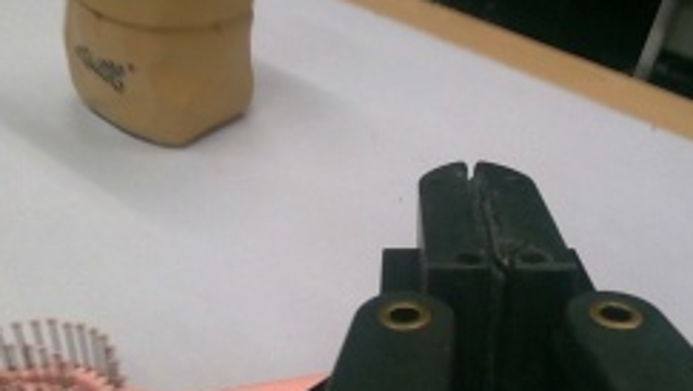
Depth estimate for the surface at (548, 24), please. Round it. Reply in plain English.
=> It's roughly 66 inches from the lens.
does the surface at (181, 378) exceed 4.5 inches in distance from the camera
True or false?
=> True.
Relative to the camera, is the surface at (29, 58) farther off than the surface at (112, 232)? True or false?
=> True.
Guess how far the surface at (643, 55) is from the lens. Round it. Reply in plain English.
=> It's about 59 inches away.
